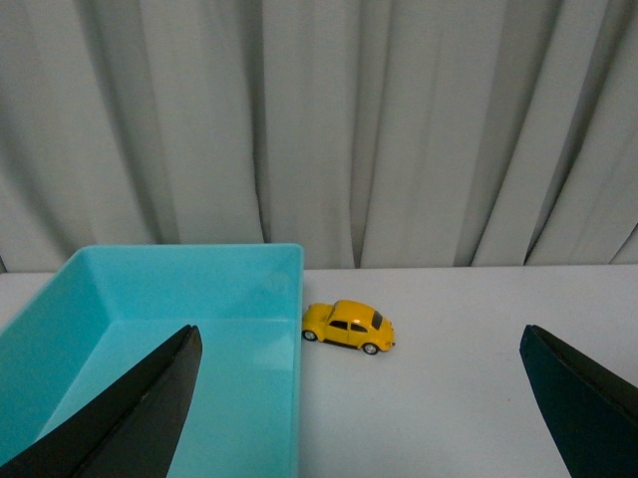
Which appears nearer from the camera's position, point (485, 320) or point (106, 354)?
point (106, 354)

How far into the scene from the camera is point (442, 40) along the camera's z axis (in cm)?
39.9

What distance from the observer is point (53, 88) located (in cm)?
41.1

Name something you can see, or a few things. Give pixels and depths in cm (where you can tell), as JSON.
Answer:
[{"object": "turquoise bin", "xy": [151, 349]}, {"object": "yellow beetle toy", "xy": [349, 327], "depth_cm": 42.7}]

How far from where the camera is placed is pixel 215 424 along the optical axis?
35.9 centimetres

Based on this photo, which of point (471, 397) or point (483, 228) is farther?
point (483, 228)

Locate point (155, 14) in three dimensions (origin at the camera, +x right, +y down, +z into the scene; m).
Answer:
(-0.157, -0.221, 0.377)

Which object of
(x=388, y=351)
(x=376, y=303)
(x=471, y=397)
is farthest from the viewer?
(x=376, y=303)

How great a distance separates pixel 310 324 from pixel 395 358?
0.100 m

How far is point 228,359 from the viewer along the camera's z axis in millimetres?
425

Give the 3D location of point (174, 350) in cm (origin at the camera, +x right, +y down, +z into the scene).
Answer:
(-3.1, 2.3, 8.6)

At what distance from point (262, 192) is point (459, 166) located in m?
0.246

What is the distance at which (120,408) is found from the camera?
70 mm

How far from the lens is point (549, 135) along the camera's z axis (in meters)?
0.462

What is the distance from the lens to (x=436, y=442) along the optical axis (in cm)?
35.2

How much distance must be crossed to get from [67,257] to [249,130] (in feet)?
1.117

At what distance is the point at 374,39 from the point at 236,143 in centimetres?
18.7

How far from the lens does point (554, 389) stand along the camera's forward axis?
0.289 ft
